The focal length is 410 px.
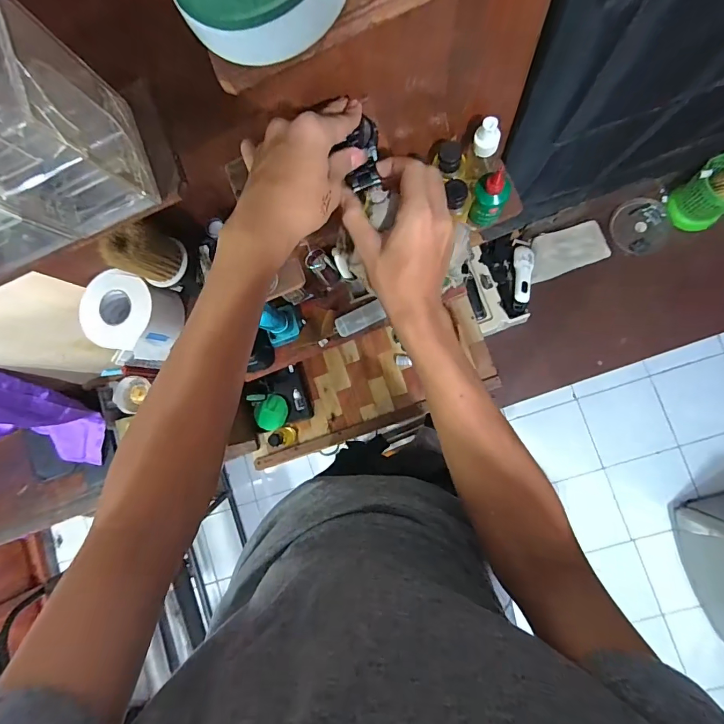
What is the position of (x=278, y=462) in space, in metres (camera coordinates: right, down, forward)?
(-0.186, 0.225, 0.910)

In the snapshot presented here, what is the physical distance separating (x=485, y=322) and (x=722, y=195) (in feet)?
1.728

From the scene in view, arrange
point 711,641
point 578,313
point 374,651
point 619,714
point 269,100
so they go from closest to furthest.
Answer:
point 619,714, point 374,651, point 269,100, point 578,313, point 711,641

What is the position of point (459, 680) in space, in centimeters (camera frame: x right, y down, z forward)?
(5.1, 16.6, 21.1)

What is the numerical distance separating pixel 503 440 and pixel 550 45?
0.365 m

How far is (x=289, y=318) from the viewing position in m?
0.788

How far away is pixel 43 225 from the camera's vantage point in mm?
250

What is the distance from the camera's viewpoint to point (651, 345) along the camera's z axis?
0.962 metres

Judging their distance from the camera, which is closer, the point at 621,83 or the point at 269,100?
the point at 269,100

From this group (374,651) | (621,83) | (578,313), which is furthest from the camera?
(578,313)

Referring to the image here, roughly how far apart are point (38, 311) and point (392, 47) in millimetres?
586

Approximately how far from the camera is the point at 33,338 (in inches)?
24.10

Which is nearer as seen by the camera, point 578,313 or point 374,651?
point 374,651

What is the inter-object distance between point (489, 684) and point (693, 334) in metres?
1.036

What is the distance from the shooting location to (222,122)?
33.0cm

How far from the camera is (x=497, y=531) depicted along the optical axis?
322mm

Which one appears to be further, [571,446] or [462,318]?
[571,446]

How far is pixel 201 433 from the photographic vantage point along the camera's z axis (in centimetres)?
27.3

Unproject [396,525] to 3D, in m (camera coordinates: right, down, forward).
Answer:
(0.032, 0.151, 0.374)

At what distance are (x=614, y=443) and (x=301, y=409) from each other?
4.575ft

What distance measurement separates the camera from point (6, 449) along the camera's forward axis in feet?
3.347

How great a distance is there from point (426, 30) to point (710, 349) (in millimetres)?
1963

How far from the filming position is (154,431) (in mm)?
262
